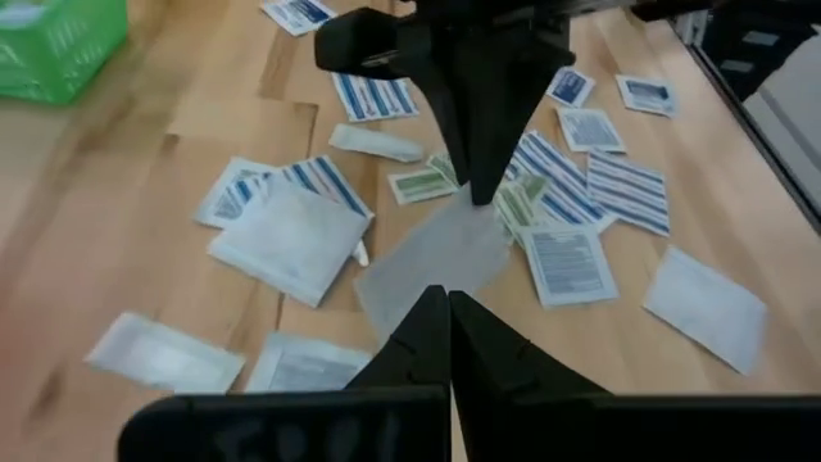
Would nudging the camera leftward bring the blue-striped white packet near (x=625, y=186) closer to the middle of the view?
no
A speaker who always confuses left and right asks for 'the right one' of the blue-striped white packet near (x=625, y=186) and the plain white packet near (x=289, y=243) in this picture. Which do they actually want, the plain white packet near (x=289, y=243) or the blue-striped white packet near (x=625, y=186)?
the plain white packet
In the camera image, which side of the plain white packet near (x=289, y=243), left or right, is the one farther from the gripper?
left
